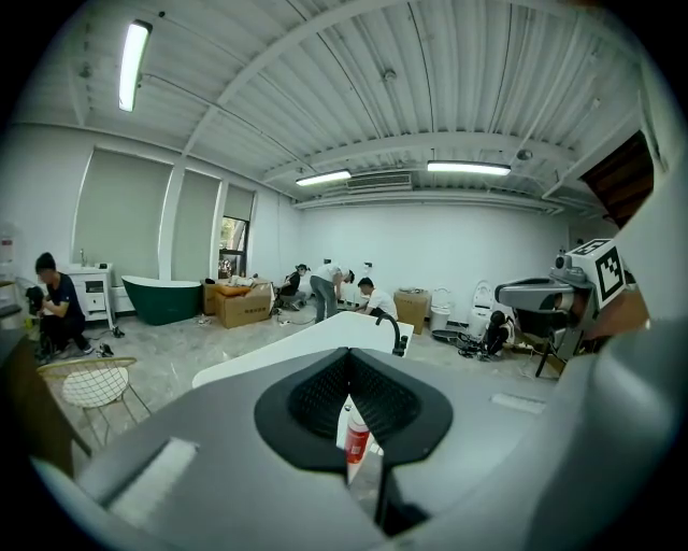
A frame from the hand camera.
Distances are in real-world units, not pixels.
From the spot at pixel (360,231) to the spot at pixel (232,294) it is 9.1 ft.
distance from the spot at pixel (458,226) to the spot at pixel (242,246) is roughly 14.8 ft
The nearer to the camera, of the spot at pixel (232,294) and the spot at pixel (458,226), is the spot at pixel (232,294).
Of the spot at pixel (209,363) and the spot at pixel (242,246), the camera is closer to the spot at pixel (209,363).
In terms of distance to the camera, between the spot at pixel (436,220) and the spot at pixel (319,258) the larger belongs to the spot at pixel (319,258).
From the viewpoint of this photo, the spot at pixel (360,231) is 11.7 ft away.
